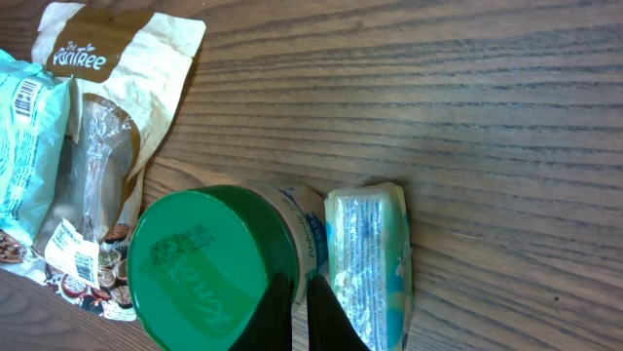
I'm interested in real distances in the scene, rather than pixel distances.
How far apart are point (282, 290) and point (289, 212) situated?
0.054 meters

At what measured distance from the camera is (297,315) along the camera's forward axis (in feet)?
0.624

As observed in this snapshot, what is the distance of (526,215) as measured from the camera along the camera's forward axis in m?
0.146

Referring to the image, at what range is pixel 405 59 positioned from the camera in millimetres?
166

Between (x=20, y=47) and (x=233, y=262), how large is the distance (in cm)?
34.6

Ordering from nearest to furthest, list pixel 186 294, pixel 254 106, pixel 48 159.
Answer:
1. pixel 186 294
2. pixel 254 106
3. pixel 48 159

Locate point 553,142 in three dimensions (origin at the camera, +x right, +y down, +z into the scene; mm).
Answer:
(111, -14, 142)

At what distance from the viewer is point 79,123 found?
0.215 meters

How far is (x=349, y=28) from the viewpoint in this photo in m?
0.177

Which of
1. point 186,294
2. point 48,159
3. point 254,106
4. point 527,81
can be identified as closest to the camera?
point 186,294

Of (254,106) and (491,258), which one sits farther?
(254,106)

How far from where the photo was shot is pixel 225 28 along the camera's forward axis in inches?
8.23

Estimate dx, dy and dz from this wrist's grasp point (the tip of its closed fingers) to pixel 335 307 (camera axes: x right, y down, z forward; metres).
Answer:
(0.006, -0.005, -0.024)

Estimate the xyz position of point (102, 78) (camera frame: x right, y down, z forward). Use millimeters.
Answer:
(-135, -62, 205)

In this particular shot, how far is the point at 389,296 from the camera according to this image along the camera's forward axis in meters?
0.120

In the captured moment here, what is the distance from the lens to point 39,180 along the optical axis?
0.227m

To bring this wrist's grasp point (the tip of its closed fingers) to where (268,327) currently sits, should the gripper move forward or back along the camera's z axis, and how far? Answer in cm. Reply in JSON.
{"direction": "back", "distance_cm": 3.2}

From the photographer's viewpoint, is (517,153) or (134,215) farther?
(134,215)

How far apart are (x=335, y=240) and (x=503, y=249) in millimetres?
85

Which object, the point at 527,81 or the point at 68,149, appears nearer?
the point at 527,81

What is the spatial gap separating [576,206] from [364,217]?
0.322ft

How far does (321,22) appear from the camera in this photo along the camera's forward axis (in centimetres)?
18.3

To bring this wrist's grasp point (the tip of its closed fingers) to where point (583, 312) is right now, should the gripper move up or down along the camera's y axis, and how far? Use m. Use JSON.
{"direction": "down", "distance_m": 0.026}

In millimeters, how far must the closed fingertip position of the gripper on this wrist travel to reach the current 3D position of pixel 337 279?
35

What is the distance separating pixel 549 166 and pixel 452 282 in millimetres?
71

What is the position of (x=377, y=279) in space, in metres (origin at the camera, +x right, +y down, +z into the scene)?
(0.026, 0.040, 0.121)

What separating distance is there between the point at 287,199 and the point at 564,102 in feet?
0.431
